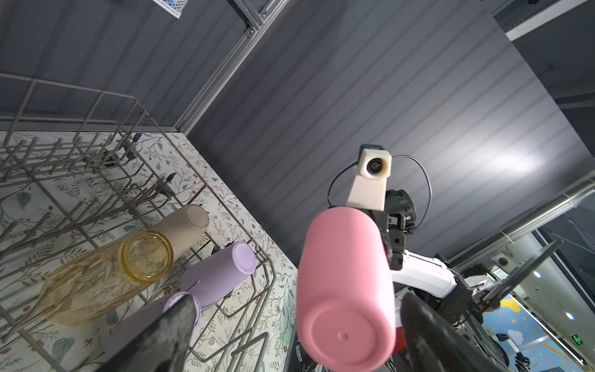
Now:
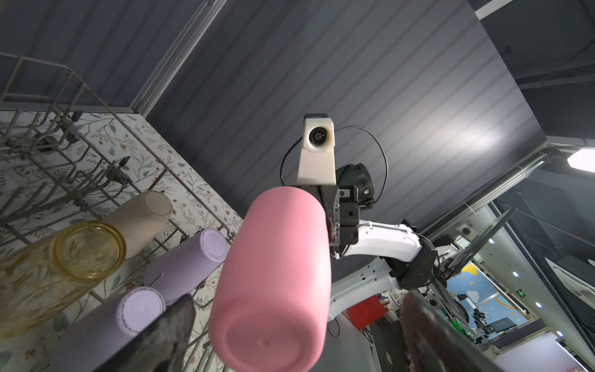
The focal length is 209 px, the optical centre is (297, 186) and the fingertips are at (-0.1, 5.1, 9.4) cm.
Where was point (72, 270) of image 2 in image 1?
[132, 271]
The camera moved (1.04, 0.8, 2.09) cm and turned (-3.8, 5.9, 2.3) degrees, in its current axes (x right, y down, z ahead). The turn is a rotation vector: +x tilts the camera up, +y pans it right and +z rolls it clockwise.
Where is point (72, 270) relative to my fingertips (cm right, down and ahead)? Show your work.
In image 1: (132, 271)
Lens distortion: small
With the camera's turn undone = (132, 271) rotated by (3.8, -5.9, -2.3) degrees = (103, 270)
Disparity in x = 103 − 72 = 31 px
Pixels from centre = 103 − 297 = -194 px
Depth = (focal length × move right − pixels from centre × move ahead) ÷ disparity = (209 × 1.04 − (-194) × 2.09) ÷ 31 = (217.36 − (-405.46)) ÷ 31 = 622.82 ÷ 31 = 20.1 cm
Right of the camera ≈ -21.8 cm
Down from the camera ≈ 7.6 cm
From the fingertips = (right, down, depth) − fingertips = (-21.8, 7.6, 20.1) − (-0.1, 5.1, 9.4) = (-21.7, 2.5, 10.7) cm
Between the fingers? no
